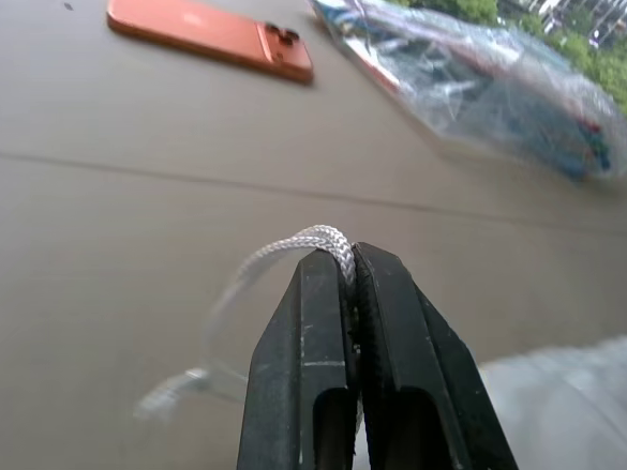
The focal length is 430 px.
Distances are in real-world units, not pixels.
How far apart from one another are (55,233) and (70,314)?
40 millimetres

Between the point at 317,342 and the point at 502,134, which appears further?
the point at 502,134

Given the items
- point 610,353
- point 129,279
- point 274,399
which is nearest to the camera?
point 274,399

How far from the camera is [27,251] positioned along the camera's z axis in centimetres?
16.3

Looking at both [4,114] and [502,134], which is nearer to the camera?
[4,114]

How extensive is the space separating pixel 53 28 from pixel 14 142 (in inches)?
5.03

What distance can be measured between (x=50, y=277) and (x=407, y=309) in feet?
0.480

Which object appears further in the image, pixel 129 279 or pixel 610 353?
pixel 610 353

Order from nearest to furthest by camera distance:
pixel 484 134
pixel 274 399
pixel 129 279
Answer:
pixel 274 399 < pixel 129 279 < pixel 484 134

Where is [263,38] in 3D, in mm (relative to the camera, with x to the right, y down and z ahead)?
(-44, -175, 371)

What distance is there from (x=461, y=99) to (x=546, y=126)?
0.099m

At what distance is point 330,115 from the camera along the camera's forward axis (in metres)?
0.338

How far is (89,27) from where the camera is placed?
0.294 metres

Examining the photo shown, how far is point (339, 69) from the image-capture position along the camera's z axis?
1.341 feet

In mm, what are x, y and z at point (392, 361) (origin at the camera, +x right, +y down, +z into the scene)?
(12, 19, 63)

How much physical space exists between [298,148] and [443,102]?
0.541ft

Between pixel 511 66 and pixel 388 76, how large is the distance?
0.120 m

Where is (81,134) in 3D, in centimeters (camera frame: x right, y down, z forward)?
(-12.1, -5.3, 21.8)

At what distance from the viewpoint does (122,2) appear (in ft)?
1.079

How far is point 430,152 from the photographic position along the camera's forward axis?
36.1 centimetres

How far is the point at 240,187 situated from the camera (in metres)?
0.237

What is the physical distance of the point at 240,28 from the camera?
0.372 meters

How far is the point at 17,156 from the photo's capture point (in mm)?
192
